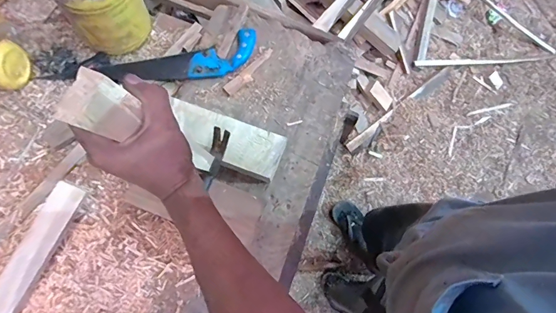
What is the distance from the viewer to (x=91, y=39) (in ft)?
2.624

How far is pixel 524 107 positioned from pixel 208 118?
1569 millimetres

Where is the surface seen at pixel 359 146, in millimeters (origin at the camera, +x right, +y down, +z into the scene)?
(348, -43, 1526)

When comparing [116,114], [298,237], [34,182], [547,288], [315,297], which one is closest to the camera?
[547,288]

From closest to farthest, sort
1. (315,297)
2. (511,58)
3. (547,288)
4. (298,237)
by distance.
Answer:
(547,288), (298,237), (315,297), (511,58)

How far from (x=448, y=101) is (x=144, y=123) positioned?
1588 mm

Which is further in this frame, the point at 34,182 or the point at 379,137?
the point at 379,137

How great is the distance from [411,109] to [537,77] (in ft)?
2.260

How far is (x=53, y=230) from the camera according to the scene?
0.628 meters

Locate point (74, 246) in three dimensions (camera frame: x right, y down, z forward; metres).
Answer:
(-0.382, 0.169, 0.707)

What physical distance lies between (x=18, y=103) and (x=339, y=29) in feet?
3.494

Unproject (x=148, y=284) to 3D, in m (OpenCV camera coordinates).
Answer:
(-0.246, 0.245, 0.713)

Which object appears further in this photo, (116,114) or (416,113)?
(416,113)

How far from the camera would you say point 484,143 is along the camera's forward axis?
5.188ft

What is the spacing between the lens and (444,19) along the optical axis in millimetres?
1682

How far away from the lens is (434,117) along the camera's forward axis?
1.609 meters

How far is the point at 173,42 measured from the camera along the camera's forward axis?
88.2 centimetres

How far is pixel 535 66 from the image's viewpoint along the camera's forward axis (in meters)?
1.673

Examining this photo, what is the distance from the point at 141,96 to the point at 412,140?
1400 mm

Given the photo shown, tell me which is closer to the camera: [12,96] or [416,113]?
[12,96]

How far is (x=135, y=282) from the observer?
0.710 metres

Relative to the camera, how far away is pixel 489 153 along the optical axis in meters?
1.563

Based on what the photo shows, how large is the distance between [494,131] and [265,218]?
1.335 metres
